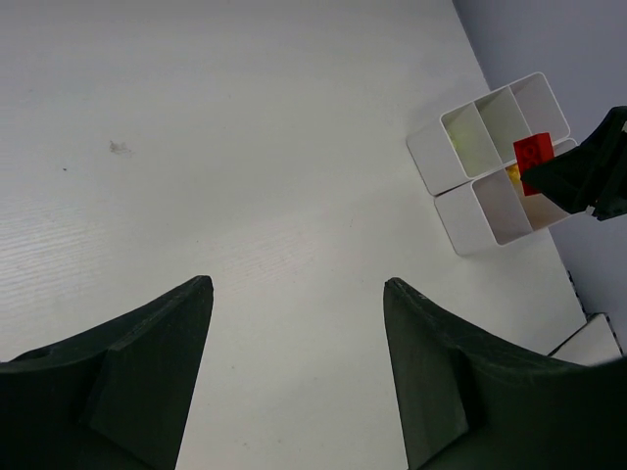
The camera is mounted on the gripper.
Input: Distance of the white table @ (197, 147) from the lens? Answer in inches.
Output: 16.2 in.
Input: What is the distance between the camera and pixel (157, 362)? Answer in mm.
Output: 97 mm.
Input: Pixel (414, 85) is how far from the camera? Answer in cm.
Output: 58.4 cm.
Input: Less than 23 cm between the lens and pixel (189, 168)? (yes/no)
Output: No.
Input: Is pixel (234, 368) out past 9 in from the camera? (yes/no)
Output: Yes.
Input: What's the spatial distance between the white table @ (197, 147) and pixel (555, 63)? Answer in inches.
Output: 23.3 in.
